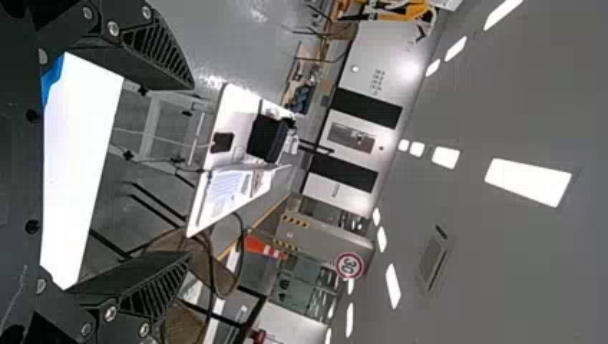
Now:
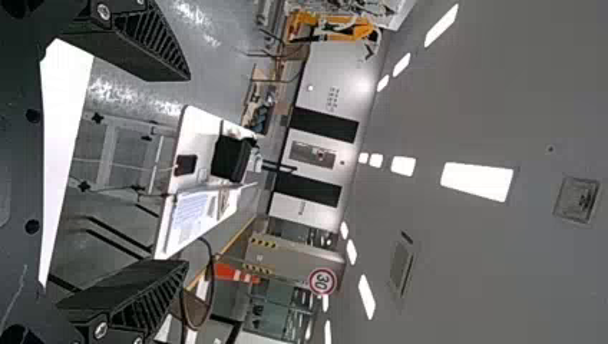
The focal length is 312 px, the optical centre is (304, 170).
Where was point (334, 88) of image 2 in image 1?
[380, 70]
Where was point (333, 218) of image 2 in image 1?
[366, 203]
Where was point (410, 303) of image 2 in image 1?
[438, 298]
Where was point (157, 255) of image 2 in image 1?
[189, 227]
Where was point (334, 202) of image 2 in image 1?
[369, 188]
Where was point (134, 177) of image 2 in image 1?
[175, 148]
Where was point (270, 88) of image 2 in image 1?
[313, 67]
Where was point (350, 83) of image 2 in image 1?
[397, 66]
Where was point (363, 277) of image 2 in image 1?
[391, 266]
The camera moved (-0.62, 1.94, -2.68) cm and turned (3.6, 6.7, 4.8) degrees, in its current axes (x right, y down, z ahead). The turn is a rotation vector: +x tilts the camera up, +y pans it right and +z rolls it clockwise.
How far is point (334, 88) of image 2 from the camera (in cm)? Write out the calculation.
Same point in image 1: (380, 70)
Lens distortion: small
With the camera's turn undone = (380, 70) rotated by (-3.6, -6.7, -4.8) degrees = (334, 89)
Parallax in y = 89 - 88 = 1 px, too small to triangulate
Depth by eye ≈ 936.1 cm
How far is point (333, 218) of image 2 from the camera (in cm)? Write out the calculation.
Same point in image 1: (366, 203)
Lens distortion: small
With the camera's turn undone = (366, 203) rotated by (-3.6, -6.7, -4.8) degrees = (332, 218)
Parallax in x = 332 - 333 = -1 px, too small to triangulate
Depth by eye ≈ 941.8 cm
